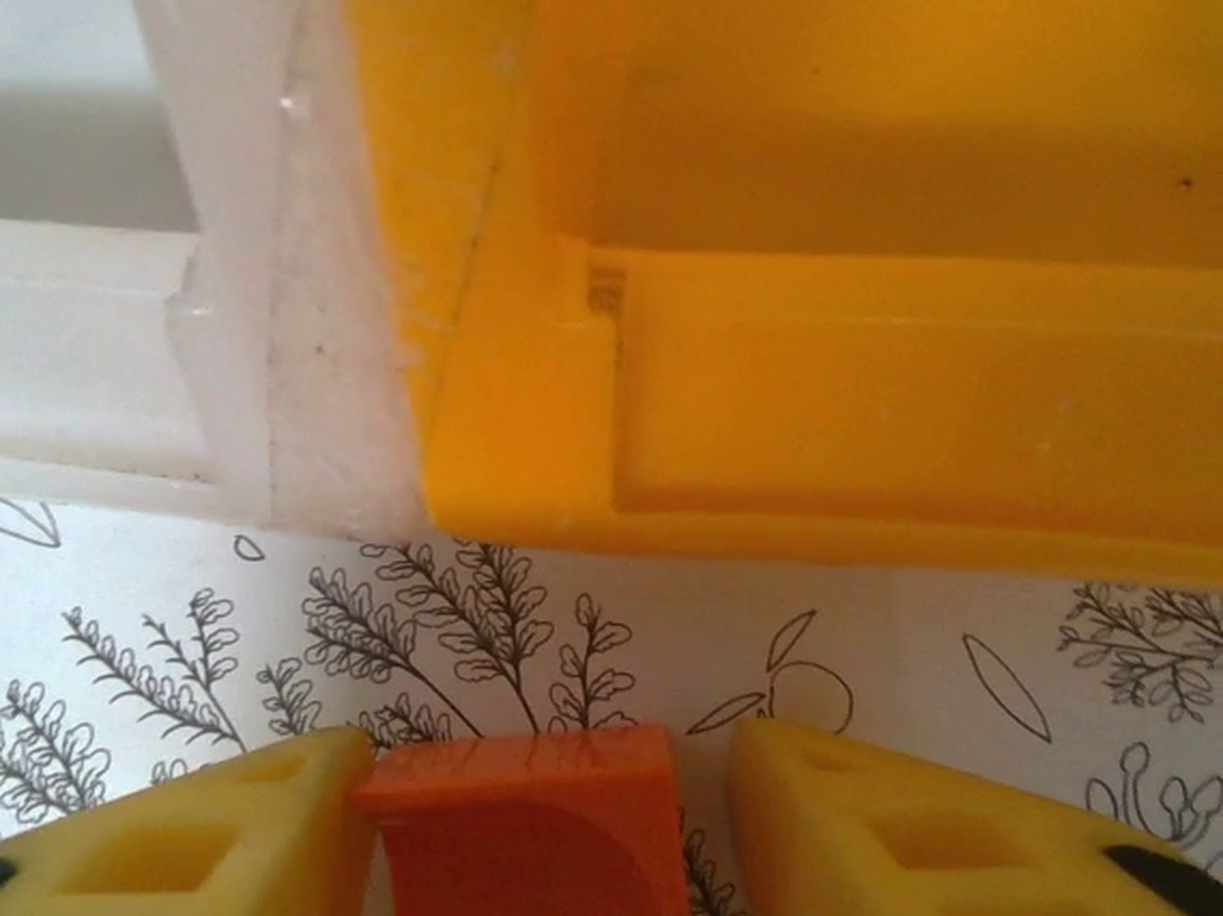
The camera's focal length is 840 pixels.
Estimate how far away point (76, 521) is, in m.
0.10
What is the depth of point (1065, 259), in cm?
9.6
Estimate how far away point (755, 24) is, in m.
0.10
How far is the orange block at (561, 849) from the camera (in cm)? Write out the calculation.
True size ≈ 2.9 cm
Opposite edges: (390, 864), (680, 840)
Size in the image = √((680 - 390)² + (864 - 840)²) = 291 px
Distance = focal length · true size / size in the image = 840 · 2.9 / 291 = 8.4 cm
